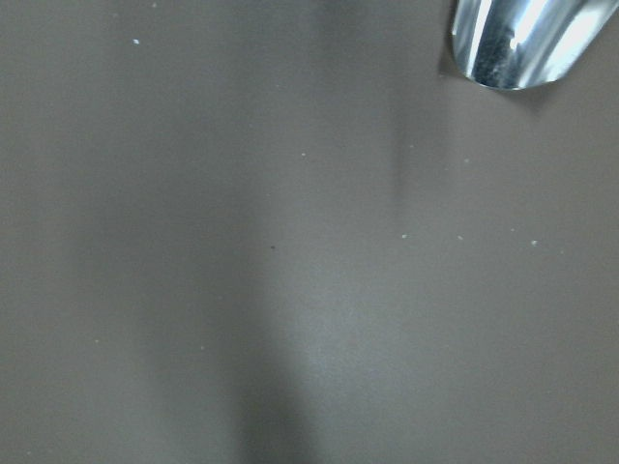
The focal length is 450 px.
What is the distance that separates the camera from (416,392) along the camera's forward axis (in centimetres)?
29.7

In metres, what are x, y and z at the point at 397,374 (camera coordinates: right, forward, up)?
(0.057, 0.295, -0.095)

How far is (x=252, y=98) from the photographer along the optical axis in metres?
0.266

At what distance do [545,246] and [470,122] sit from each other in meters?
0.092

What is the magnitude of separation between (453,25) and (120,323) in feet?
0.890

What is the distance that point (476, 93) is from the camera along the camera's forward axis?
0.266 m

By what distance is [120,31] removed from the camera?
0.260 meters

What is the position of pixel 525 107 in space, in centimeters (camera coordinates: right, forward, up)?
(12.9, 26.8, 7.4)

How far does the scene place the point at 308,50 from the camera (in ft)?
0.858

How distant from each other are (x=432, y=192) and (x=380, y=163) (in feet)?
0.122

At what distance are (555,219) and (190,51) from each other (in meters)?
0.244

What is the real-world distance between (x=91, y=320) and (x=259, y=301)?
0.359 feet

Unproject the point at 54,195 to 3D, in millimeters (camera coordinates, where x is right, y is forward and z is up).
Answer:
(-158, 276, 22)

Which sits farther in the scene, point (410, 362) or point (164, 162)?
point (410, 362)

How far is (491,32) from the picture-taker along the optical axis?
0.816 feet

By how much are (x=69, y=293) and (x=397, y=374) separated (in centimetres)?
21.9

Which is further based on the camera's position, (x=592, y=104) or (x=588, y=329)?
(x=588, y=329)

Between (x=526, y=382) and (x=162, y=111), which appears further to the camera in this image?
(x=526, y=382)

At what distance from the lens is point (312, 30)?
26.0 cm

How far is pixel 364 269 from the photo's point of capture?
283 millimetres

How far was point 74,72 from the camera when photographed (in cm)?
26.4
